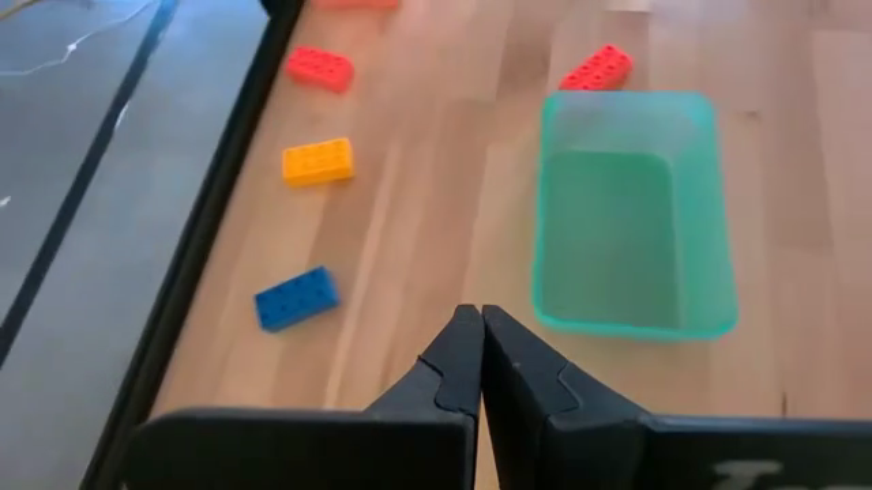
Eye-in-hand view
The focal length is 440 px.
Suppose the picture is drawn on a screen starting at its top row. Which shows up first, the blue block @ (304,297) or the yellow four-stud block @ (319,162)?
the yellow four-stud block
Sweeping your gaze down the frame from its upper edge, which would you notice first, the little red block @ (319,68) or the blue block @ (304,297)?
the little red block
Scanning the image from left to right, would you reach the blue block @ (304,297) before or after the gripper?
before
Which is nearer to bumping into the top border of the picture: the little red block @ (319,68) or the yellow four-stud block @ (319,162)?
the little red block
